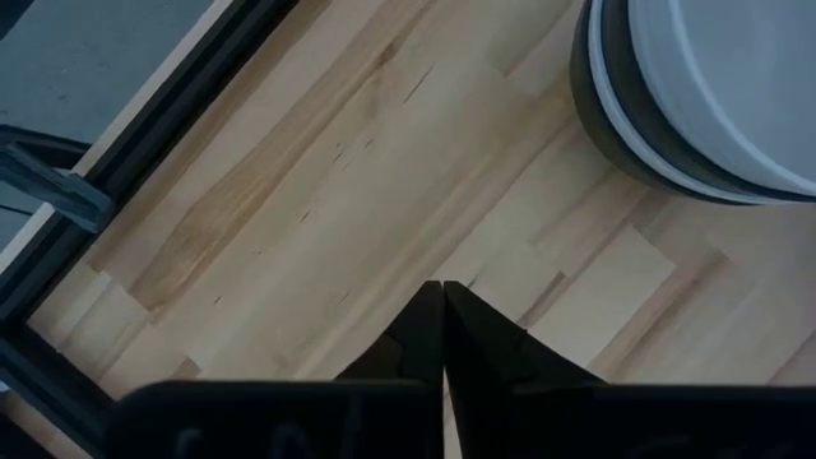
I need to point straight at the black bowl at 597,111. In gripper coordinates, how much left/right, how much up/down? Right 7.5 cm, then up 4.4 cm
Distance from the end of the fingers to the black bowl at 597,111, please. Approximately 13.2 cm
